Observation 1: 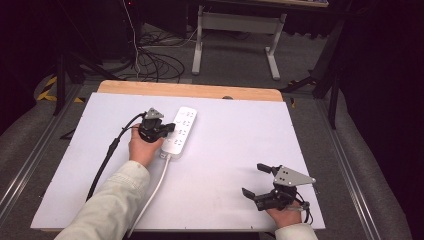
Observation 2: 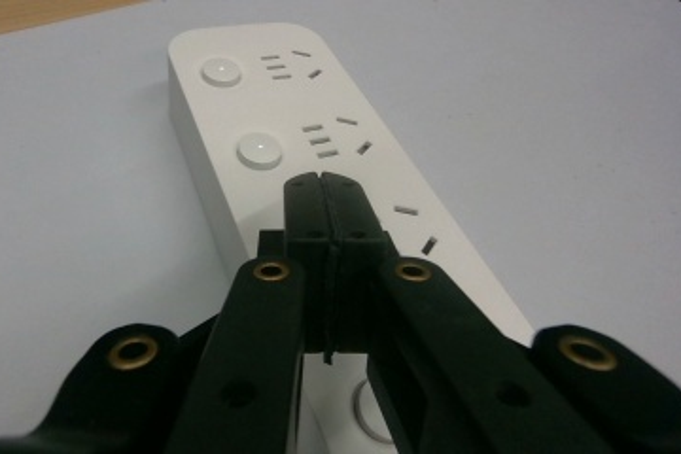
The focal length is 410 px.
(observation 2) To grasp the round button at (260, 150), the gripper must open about 0.014 m.
